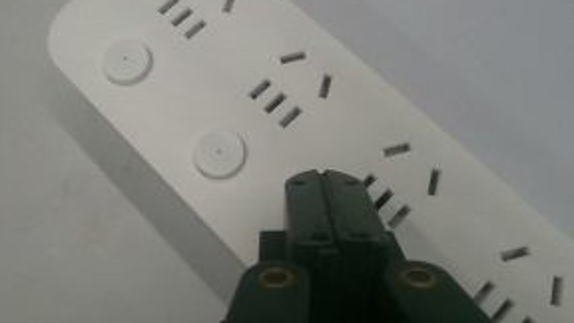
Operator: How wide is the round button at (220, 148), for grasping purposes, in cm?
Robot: Approximately 1.5 centimeters.
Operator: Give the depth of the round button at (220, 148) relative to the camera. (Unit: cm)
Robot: Approximately 12.3 centimeters.
